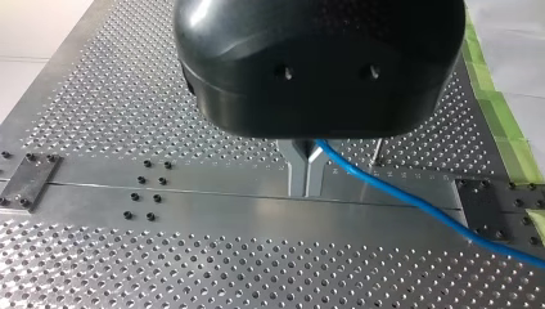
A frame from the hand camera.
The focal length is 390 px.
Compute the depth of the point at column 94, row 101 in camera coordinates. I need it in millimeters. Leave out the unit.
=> 666
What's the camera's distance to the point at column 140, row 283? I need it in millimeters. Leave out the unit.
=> 457
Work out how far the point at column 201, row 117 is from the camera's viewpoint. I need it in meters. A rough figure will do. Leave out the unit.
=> 0.65
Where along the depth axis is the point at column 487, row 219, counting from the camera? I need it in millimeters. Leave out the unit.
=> 521
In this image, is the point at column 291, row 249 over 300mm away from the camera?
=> yep
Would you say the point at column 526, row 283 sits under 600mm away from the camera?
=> yep
